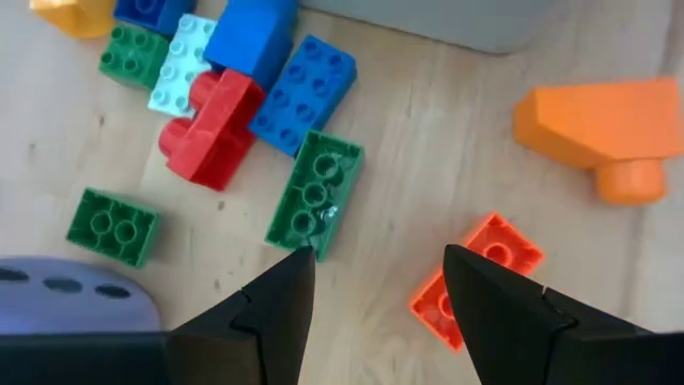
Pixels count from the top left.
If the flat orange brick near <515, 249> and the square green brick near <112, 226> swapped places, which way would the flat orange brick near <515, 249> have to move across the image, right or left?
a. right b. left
b

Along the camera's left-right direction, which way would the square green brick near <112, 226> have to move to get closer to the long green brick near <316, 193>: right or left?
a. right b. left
a

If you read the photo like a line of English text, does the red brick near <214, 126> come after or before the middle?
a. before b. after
a

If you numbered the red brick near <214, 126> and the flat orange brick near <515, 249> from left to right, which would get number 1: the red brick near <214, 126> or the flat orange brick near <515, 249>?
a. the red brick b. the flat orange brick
a

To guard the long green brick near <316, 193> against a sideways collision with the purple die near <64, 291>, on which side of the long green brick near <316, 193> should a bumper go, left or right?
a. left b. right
a

